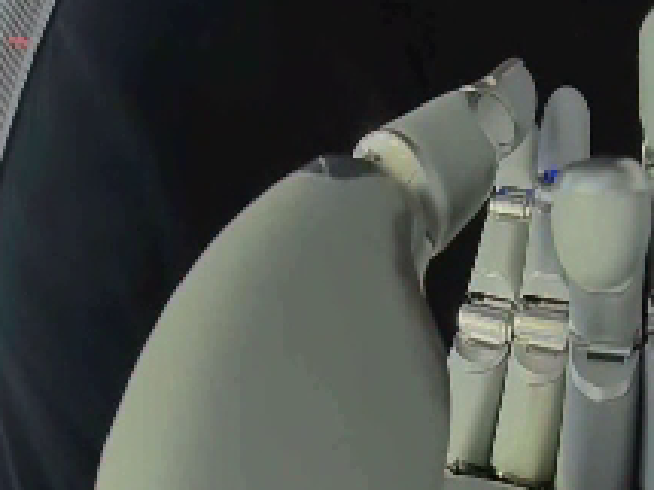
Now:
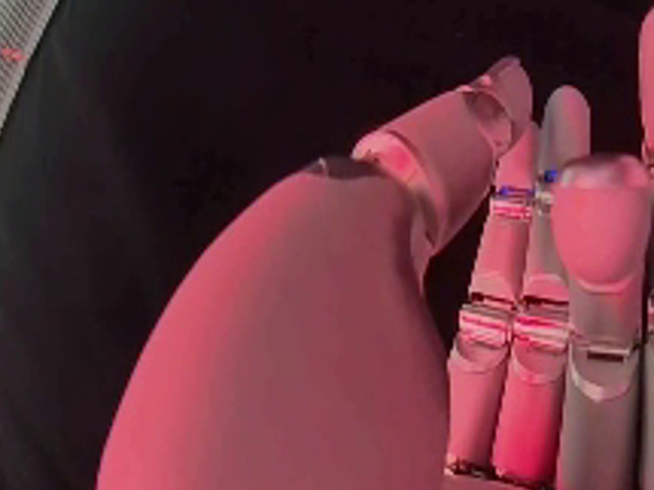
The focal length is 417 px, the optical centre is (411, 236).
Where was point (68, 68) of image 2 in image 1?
[77, 48]
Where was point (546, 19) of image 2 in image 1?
out of view
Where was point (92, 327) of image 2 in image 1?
[118, 298]
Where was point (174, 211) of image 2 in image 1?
[194, 172]
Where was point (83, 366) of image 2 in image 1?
[111, 339]
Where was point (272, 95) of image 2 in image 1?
[286, 46]
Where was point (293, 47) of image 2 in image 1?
out of view
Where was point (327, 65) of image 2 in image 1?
[340, 11]
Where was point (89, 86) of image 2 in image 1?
[100, 62]
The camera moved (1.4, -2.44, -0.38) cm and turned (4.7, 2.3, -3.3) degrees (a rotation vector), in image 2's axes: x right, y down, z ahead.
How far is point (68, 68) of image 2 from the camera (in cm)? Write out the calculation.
Match in image 1: (77, 48)
Lens distortion: too large to triangulate
Estimated depth ≈ 86.7 cm
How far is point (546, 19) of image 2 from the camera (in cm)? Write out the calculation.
Match in image 1: out of view, so can't triangulate
Estimated depth ≈ 64.6 cm
